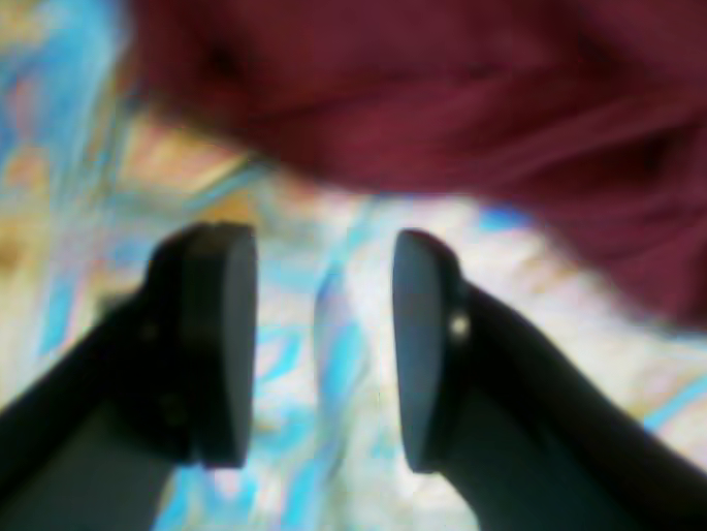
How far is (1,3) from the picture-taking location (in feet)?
0.44

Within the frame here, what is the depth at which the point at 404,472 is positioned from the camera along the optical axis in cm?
16.0

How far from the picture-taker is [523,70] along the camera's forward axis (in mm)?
167

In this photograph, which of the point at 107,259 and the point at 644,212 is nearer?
the point at 107,259

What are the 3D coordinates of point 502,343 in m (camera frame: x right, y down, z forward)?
(0.021, 0.011, 0.081)

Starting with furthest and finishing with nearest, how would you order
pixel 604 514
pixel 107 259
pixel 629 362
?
pixel 629 362, pixel 107 259, pixel 604 514

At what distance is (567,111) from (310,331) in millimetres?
96

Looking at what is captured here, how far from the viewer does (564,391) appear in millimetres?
71

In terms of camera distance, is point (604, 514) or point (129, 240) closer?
point (604, 514)

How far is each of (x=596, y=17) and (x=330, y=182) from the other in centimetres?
9.3

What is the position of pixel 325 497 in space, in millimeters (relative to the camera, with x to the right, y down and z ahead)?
(-8, 65, 155)

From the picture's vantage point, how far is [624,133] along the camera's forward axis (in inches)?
6.79

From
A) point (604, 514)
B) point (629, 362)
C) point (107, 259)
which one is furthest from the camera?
point (629, 362)

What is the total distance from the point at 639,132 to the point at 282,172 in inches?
4.15

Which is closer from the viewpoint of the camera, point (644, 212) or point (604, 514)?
point (604, 514)

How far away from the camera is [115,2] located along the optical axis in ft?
0.46

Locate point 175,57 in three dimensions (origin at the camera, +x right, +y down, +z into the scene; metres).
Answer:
(-0.045, -0.052, 0.143)

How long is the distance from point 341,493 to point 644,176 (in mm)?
128

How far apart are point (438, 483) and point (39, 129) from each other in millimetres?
143

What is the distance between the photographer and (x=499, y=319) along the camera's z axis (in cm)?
8.6

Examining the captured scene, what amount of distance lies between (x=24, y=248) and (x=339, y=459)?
0.10 m

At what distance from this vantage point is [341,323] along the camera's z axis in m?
0.15

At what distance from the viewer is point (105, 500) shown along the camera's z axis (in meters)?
0.07
